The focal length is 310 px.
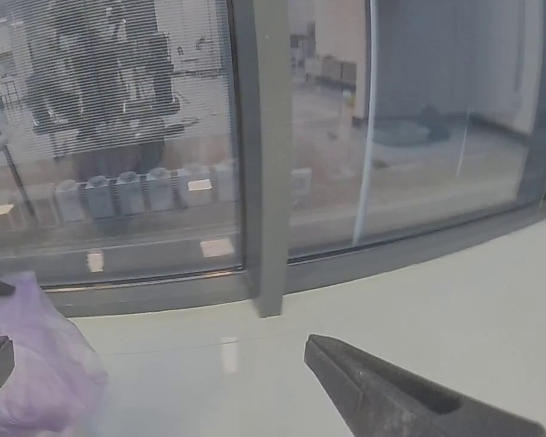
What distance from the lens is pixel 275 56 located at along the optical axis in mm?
525

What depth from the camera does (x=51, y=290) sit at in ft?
2.40

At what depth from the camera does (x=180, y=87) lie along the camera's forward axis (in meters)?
0.65

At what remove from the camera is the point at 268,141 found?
605mm

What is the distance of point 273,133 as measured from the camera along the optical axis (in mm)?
598

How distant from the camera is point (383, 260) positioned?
3.305 feet
